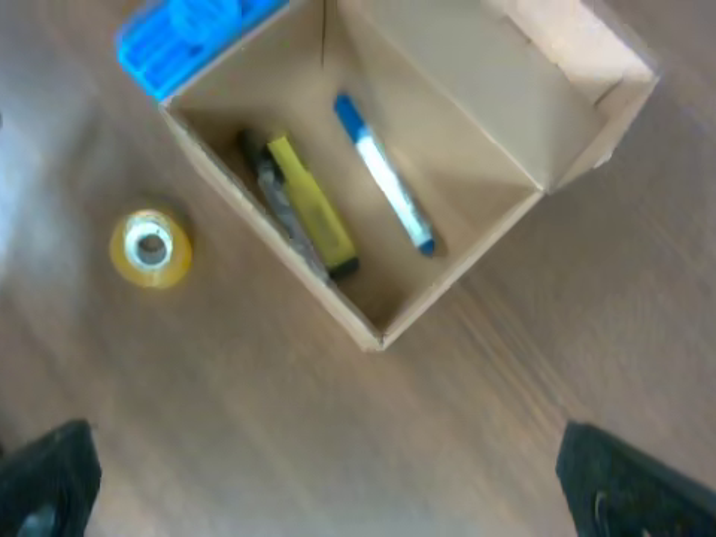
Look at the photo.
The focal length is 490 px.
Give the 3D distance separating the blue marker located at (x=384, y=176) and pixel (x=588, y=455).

31 cm

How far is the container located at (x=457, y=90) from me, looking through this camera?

30 cm

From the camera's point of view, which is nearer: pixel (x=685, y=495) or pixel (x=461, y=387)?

pixel (x=685, y=495)

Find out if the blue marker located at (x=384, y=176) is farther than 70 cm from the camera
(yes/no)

no

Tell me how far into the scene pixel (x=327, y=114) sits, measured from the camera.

39 cm

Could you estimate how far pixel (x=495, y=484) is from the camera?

36 cm

